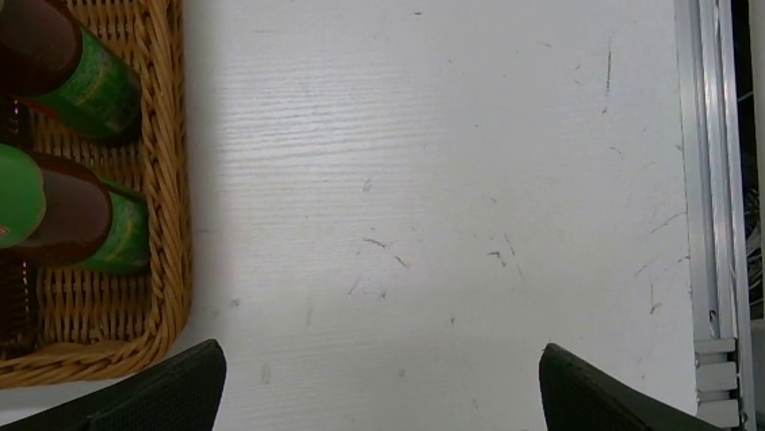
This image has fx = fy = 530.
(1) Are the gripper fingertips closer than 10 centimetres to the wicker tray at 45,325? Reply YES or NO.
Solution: NO.
